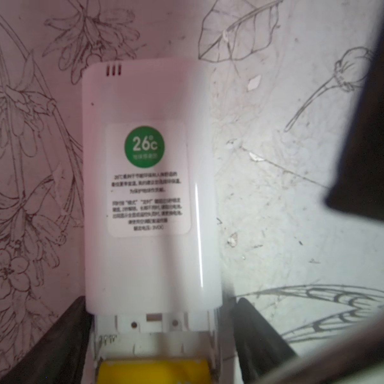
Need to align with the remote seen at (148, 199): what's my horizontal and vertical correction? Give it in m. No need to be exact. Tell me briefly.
The offset is 0.00 m left and 0.05 m up.

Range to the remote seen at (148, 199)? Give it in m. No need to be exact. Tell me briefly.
Its depth is about 0.08 m.

